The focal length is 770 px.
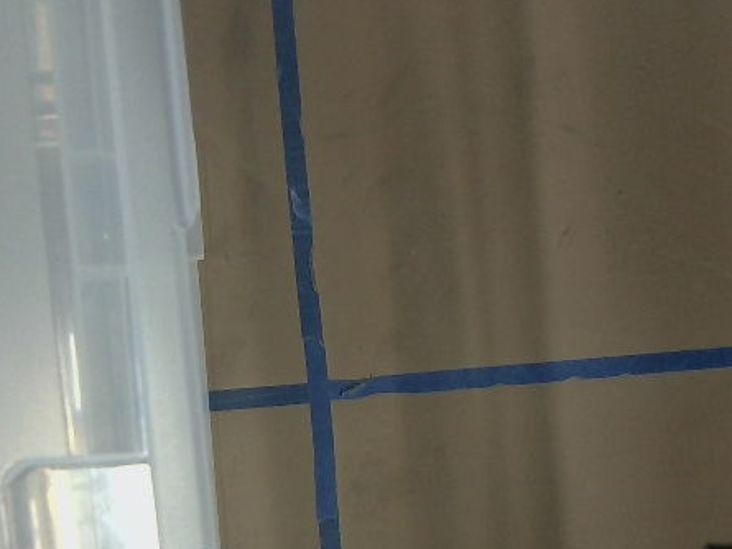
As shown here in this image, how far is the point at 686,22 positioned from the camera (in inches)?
13.97

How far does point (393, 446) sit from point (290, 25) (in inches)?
8.11

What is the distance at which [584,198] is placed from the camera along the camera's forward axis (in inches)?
14.19

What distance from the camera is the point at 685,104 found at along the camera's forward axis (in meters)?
0.36

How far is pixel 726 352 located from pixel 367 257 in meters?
0.18

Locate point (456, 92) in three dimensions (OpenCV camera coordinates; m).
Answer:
(0.043, -0.086, 0.361)

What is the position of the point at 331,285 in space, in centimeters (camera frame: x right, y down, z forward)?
(-1.6, 0.5, 36.7)

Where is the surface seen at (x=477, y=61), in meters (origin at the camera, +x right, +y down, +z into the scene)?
(0.053, -0.100, 0.360)

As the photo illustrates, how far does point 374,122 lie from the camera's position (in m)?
0.36

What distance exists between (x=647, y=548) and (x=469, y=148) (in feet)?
0.70

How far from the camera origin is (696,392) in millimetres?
361

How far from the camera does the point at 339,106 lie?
364 mm

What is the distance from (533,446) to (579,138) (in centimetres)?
14.9

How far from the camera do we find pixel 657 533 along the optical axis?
0.36 m

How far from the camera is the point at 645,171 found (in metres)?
0.36

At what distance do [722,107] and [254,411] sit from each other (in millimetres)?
266

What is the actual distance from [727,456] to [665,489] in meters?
0.03

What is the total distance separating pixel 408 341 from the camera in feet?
1.20
